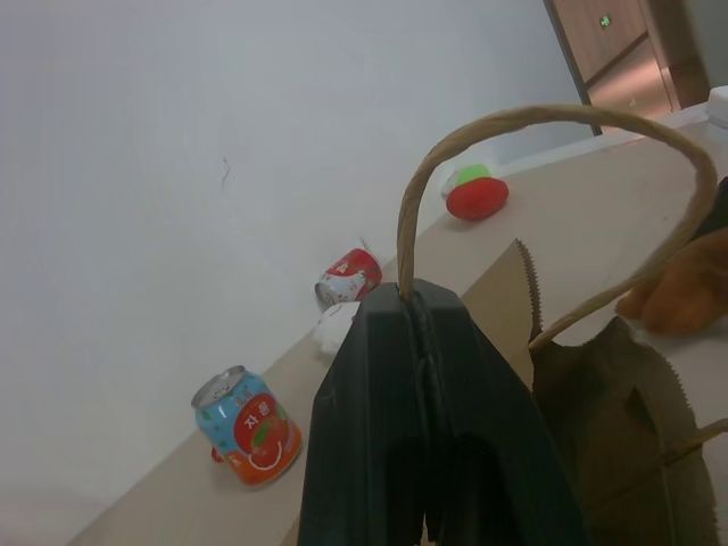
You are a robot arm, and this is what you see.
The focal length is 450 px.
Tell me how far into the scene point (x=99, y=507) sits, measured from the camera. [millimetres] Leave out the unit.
493
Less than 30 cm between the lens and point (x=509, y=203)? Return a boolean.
false
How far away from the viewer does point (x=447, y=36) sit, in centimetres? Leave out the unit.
86.5
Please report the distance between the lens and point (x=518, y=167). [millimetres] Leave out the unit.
859
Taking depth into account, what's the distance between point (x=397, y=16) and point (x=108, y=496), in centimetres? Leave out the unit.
85.3
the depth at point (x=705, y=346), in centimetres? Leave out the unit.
25.4
